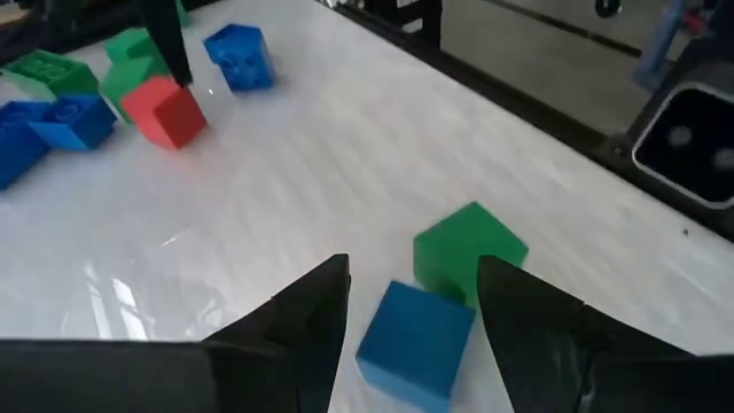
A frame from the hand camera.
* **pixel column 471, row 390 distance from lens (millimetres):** 133
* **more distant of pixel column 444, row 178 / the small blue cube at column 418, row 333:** pixel column 444, row 178
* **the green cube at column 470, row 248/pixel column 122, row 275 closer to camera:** green cube at column 470, row 248
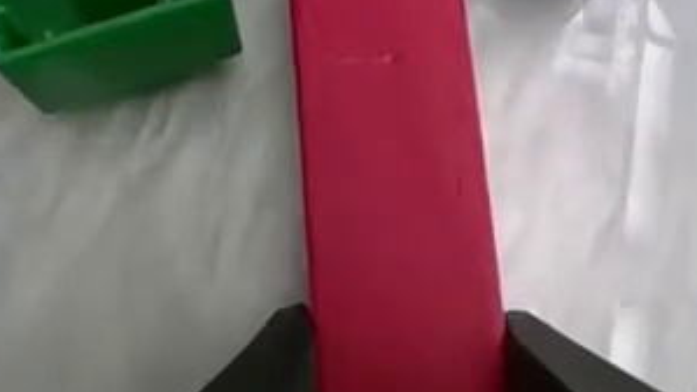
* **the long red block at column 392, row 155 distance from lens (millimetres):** 102
